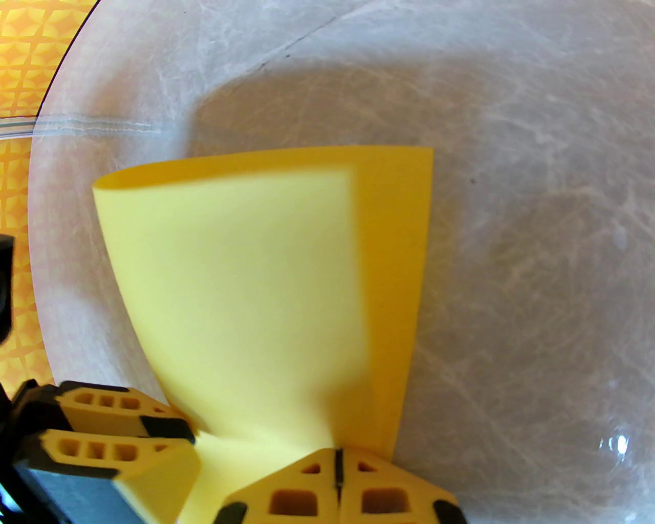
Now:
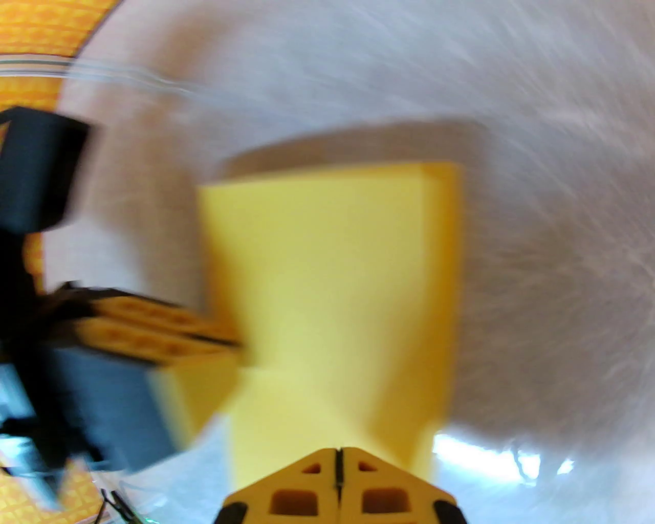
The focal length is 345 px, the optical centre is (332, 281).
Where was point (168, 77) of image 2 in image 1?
[93, 114]
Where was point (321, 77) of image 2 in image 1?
[177, 74]
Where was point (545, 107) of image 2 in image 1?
[347, 11]
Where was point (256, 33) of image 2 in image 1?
[141, 56]
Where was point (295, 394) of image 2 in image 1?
[195, 374]
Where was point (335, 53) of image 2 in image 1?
[187, 51]
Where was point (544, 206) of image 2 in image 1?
[359, 101]
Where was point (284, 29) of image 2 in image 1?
[157, 46]
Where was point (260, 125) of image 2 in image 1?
[144, 132]
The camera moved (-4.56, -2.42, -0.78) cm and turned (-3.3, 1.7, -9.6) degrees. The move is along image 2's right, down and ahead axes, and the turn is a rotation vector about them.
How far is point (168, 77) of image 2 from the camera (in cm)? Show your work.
In image 1: (93, 114)
Lens distortion: too large to triangulate
Estimated depth ≈ 15.7 cm
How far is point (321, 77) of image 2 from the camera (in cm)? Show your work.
In image 1: (177, 74)
Lens distortion: too large to triangulate
Estimated depth ≈ 10.7 cm
